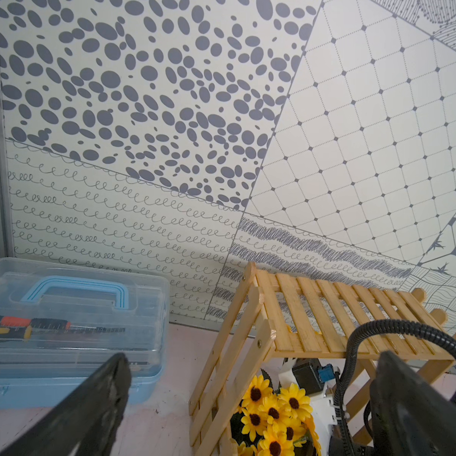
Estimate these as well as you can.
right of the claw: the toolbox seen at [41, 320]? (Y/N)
N
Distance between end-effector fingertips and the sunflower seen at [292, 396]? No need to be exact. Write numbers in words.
twenty-four centimetres
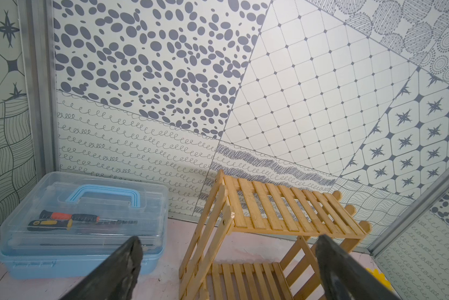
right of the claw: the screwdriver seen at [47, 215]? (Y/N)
N
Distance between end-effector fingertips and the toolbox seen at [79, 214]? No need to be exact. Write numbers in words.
forty-one centimetres
